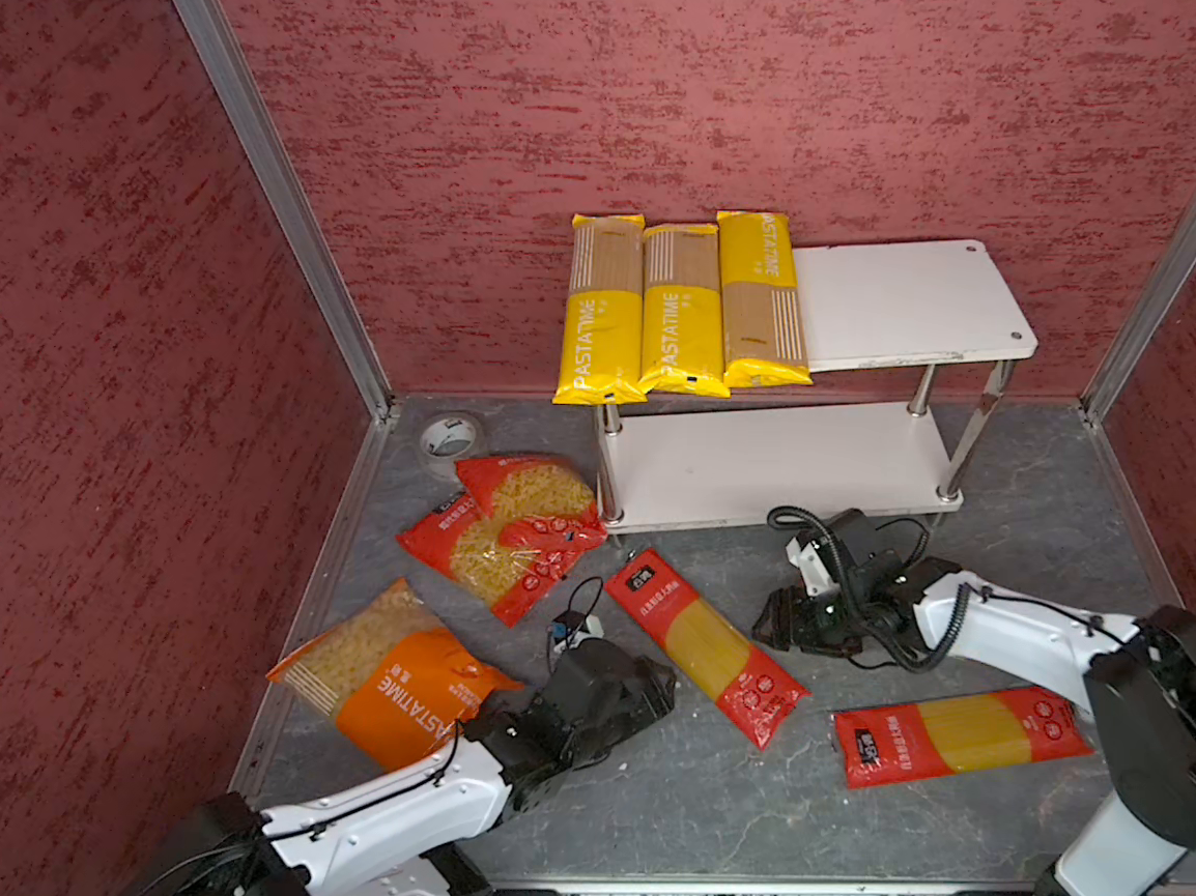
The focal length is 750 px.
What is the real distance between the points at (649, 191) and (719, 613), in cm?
55.4
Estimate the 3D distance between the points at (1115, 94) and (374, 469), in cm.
112.2
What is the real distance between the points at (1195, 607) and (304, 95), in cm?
132.3
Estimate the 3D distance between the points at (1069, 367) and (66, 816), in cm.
136.5
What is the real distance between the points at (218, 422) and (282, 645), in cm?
32.4
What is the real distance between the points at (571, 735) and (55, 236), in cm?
61.8
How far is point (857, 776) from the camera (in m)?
0.837
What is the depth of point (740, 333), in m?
0.781
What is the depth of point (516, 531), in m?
0.931
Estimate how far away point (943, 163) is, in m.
0.943
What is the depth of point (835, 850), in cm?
81.1
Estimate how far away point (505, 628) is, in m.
0.955
